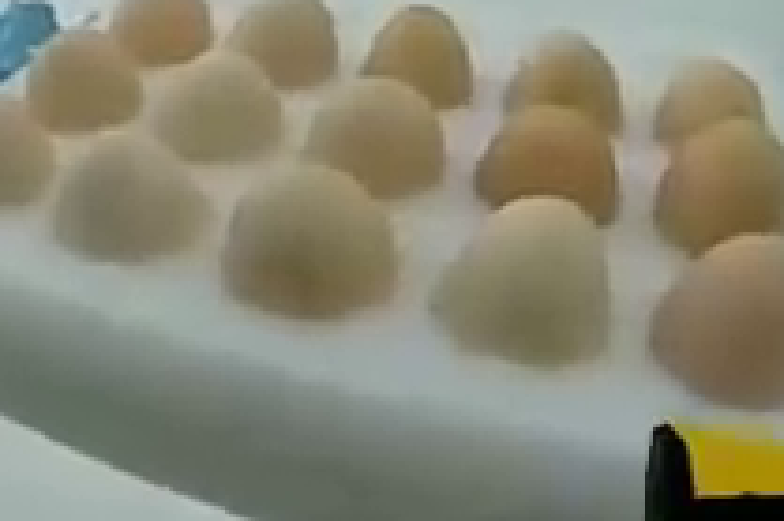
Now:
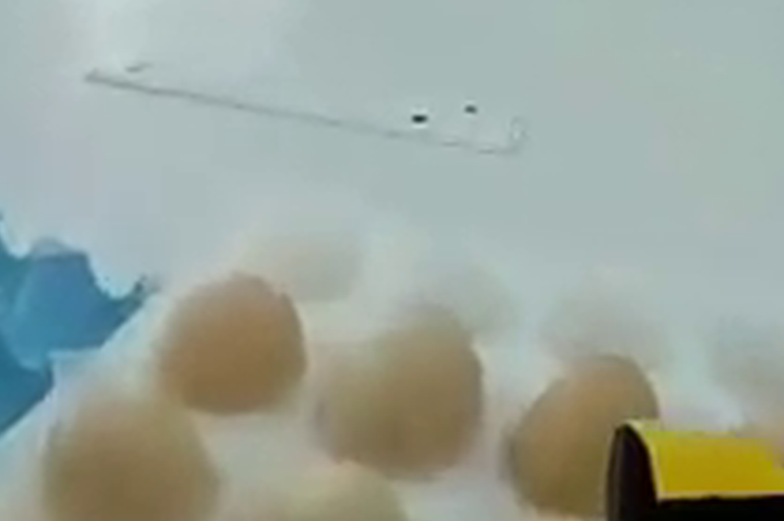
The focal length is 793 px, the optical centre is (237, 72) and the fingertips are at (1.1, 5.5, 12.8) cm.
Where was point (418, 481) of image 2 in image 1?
[293, 90]
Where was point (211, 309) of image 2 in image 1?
[148, 1]
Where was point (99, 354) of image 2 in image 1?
[64, 34]
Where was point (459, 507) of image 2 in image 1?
[324, 108]
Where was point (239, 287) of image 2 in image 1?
out of view
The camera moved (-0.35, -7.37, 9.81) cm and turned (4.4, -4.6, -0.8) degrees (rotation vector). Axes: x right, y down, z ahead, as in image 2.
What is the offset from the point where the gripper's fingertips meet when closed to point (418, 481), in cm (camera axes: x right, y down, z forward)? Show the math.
Same point in image 1: (293, 90)
Lens distortion: too large to triangulate
Depth by eye ≈ 17.6 cm
Right of the camera ≈ 4.5 cm
Down from the camera ≈ 10.3 cm
Offset = (right, down, depth) - fingertips = (4.5, 10.3, 17.6) - (1.1, 5.5, 12.8) = (3.4, 4.8, 4.8) cm
Between the fingers? no
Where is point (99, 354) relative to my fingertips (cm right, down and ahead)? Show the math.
Same point in image 1: (64, 34)
Lens distortion: large, but it mostly cancels out here
Without the rotation = (64, 34) rotated by (-4.4, 4.6, 0.8) degrees = (130, 93)
Parallax in y = 93 - 354 = -261 px
Pixels from centre = 93 - 72 = 21 px
Depth = (focal length * move down - pixels from centre * move ahead) / parallax = (793 * (-7.37) - 21 * 9.81) / (-261) = (-5844.41 - 206.01) / (-261) = -6050.42 / (-261) = 23.2 cm
Right of the camera ≈ -4.3 cm
Down from the camera ≈ 8.7 cm
Offset = (right, down, depth) - fingertips = (-4.3, 8.7, 23.2) - (1.1, 5.5, 12.8) = (-5.4, 3.2, 10.4) cm
Between the fingers? no
